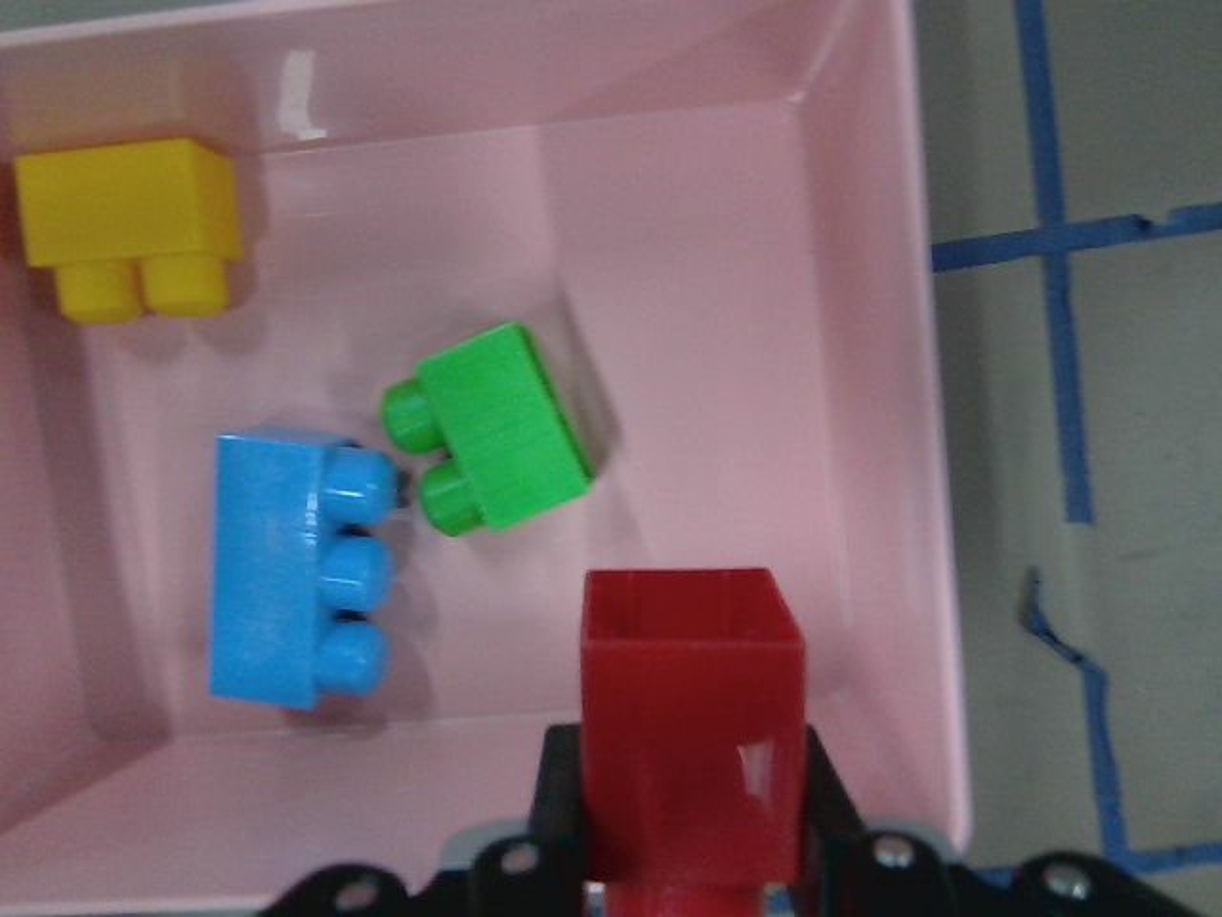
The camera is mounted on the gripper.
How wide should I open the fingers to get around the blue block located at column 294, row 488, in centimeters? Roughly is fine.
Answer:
Just about 6 centimeters.
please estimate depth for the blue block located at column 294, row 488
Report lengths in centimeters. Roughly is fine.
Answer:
Estimated at 31 centimeters.
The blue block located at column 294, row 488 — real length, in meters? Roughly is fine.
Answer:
It measures roughly 0.10 meters.
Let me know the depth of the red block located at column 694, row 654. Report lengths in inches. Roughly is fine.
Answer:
Depth: 5 inches.
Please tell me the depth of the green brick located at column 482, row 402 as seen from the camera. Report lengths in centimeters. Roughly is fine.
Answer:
Around 30 centimeters.
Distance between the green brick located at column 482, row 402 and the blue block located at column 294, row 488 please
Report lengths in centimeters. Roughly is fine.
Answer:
I get 7 centimeters.
